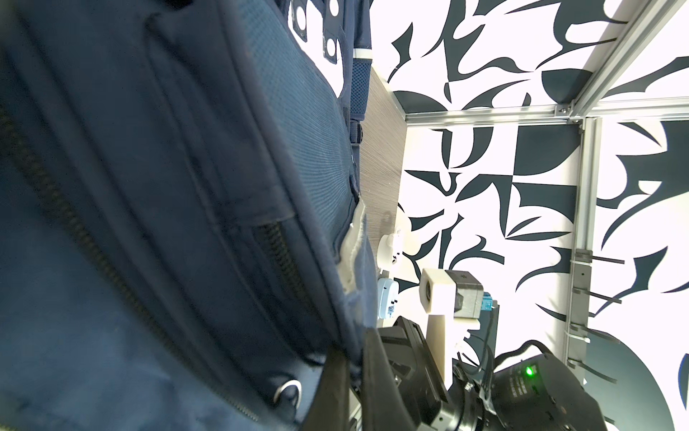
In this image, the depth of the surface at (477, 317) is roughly 21 centimeters.
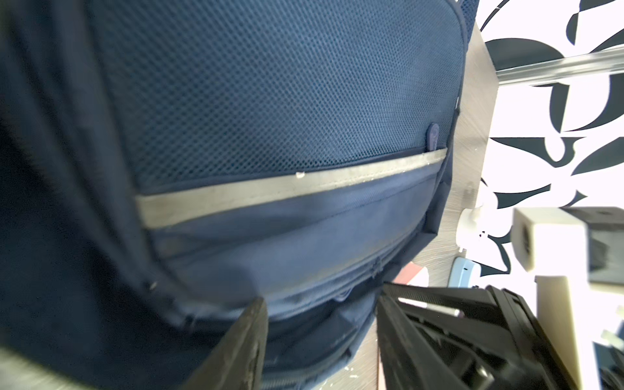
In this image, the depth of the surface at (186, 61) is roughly 6 centimeters.
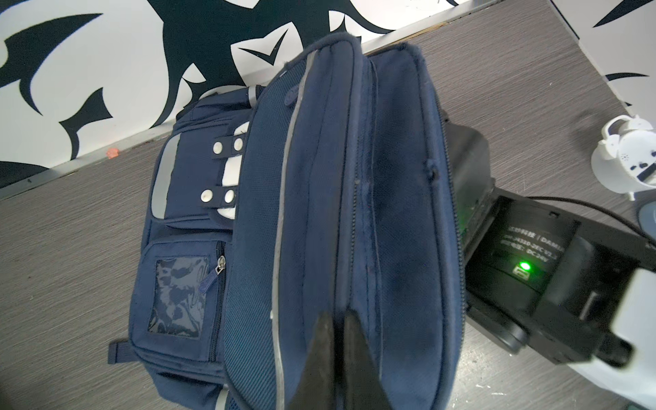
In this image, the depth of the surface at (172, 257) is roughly 30 centimeters.
